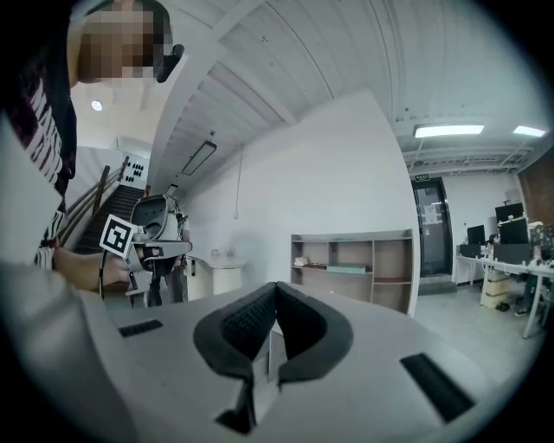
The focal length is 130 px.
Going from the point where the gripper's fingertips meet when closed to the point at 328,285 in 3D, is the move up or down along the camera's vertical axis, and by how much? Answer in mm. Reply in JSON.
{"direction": "down", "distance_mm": 477}

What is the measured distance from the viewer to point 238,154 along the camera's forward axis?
209.8 centimetres

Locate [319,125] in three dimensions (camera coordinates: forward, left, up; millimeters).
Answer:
(1203, -472, 1039)

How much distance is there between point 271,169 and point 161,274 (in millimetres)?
1518

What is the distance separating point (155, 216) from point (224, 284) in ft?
2.715

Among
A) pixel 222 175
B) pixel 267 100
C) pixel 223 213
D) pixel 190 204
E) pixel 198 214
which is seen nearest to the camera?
pixel 267 100

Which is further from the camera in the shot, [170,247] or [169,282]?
[169,282]

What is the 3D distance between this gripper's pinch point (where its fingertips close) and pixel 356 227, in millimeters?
1008

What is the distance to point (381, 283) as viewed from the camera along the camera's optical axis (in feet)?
2.091

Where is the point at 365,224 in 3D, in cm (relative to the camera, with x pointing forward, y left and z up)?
(86.5, -66.5, -3.4)

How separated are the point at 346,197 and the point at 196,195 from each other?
3521mm

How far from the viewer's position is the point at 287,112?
4.095ft

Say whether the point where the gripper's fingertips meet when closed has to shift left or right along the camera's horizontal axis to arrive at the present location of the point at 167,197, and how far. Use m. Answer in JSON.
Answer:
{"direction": "left", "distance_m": 0.806}

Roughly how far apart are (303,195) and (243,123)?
1.435m

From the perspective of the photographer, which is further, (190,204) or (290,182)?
(190,204)

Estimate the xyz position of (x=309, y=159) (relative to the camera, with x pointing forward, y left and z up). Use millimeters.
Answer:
(1234, -333, 614)

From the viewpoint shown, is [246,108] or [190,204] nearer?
[246,108]

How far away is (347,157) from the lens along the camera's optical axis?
3.283 feet

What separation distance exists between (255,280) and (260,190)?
1090 mm

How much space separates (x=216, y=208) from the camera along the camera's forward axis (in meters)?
2.258

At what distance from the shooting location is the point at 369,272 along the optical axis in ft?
2.379

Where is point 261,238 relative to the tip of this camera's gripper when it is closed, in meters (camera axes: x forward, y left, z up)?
(1.364, 0.162, -0.156)

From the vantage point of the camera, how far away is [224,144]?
6.634 ft

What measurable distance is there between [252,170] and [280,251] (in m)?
1.200

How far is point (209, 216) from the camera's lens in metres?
2.430

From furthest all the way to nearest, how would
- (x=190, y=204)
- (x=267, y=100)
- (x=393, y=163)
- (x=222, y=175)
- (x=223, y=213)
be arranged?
(x=190, y=204) → (x=222, y=175) → (x=223, y=213) → (x=267, y=100) → (x=393, y=163)

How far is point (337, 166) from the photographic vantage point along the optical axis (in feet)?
3.450
